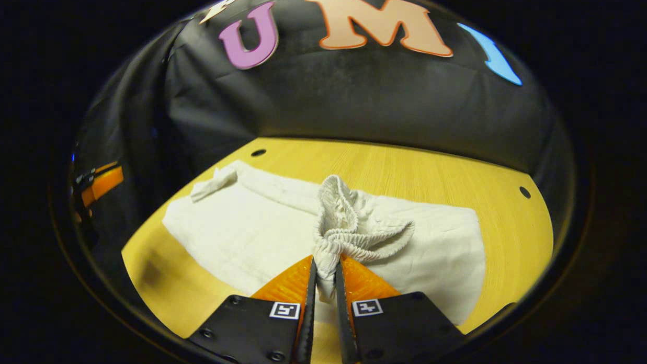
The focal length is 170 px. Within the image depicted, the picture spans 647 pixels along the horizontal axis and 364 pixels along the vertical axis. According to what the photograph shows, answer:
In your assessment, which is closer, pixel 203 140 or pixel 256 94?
pixel 256 94

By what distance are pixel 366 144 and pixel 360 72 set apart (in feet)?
0.909

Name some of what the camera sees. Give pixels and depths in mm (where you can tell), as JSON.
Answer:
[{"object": "table", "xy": [405, 171], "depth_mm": 401}, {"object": "trousers", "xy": [238, 229]}]

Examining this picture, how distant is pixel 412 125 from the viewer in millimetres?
443

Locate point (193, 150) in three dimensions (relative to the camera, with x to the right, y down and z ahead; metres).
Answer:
(-0.786, -0.224, 0.771)

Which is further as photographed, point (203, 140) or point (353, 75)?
point (203, 140)

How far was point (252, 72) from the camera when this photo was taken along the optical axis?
43.5cm

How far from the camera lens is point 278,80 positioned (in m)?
0.453

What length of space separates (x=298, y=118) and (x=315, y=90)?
0.451 feet

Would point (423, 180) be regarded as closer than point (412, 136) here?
Yes

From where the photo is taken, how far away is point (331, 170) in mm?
439

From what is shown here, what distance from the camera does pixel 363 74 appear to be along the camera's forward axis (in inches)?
14.72

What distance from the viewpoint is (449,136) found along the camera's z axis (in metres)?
0.413

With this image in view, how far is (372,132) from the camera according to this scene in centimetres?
51.4

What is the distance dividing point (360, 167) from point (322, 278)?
14.58 inches

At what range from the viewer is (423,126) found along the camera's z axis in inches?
16.96

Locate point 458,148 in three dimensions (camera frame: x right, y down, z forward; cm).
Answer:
(46.2, -13.5, 42.3)

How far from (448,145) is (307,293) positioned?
60.2 cm
